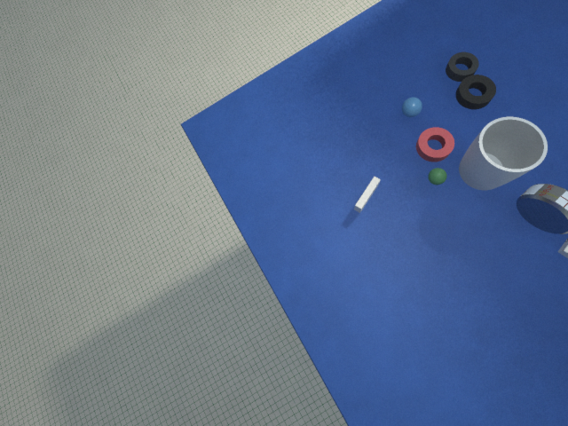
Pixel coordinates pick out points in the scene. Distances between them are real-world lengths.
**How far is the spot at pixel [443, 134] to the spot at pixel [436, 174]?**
3.5 inches

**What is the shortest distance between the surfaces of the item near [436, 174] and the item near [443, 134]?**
0.8 inches

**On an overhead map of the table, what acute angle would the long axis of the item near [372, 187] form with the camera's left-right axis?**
55 deg

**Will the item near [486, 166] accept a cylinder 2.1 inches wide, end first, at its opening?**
yep

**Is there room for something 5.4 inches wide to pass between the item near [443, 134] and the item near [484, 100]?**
nope

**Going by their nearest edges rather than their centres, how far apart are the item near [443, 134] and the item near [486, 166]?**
0.9 inches

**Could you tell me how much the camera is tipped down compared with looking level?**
72 deg

